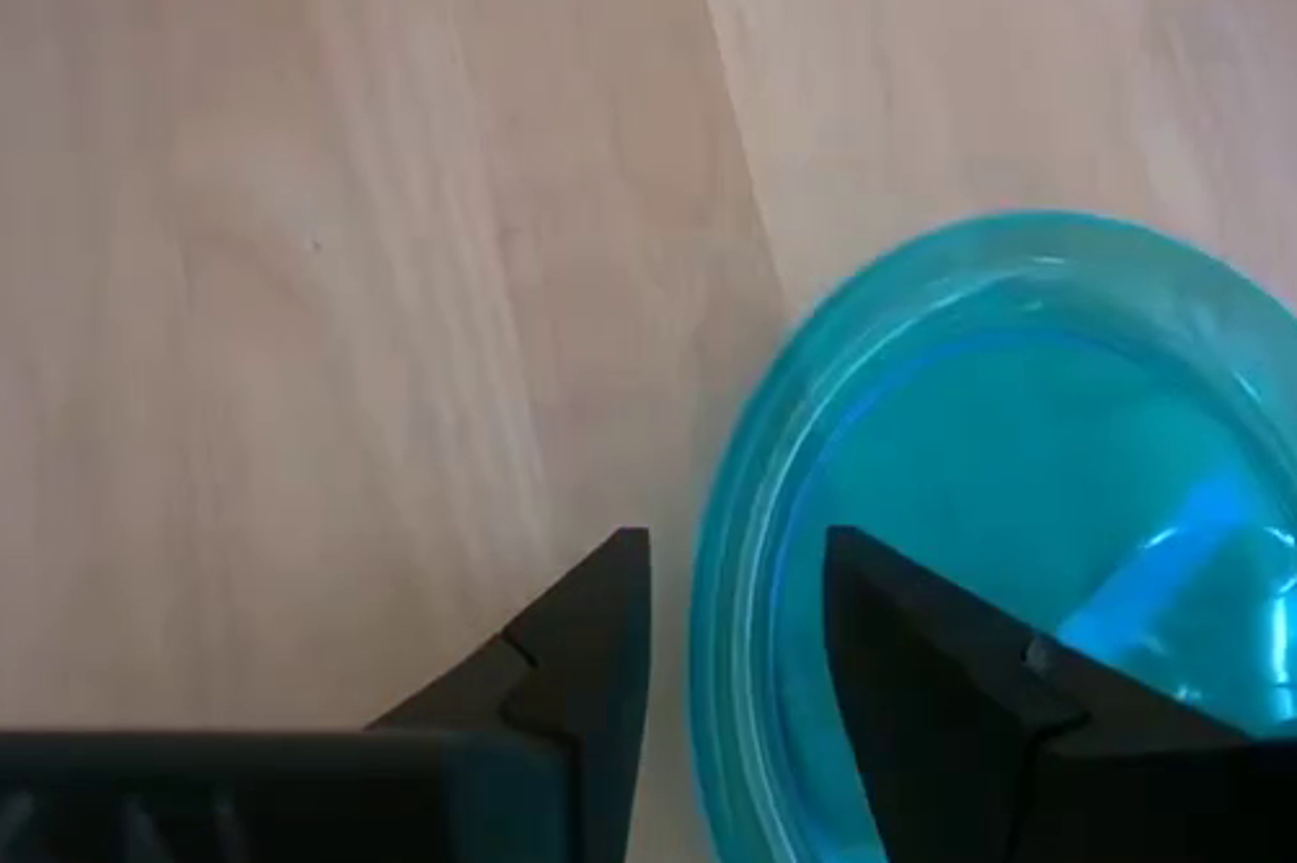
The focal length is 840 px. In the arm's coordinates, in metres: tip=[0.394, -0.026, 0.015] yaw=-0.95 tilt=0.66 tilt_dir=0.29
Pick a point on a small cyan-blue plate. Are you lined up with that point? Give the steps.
Small cyan-blue plate: at (1063, 515)
Going straight down, the gripper lands at: (678, 568)
Gap right in the picture ≈ 0.076 m
Gap up in the picture ≈ 0.011 m
Picture right, in the arm's axes = (cos(yaw), sin(yaw)) = (cos(-0.95), sin(-0.95)) = (0.582, -0.813)
Picture up, in the arm's axes = (-sin(yaw), cos(yaw)) = (0.813, 0.582)
Move = gap right × picture right + gap up × picture up = 0.076 × (0.582, -0.813) + 0.011 × (0.813, 0.582) = (0.053, -0.055) m
Target = tip + move = (0.394, -0.026) + (0.053, -0.055) = (0.447, -0.081) m
Length of the move = √(0.053² + (-0.055)²) = 0.076 m
Lined up (within 0.02 m)? 0.076 ≥ 0.02, so no
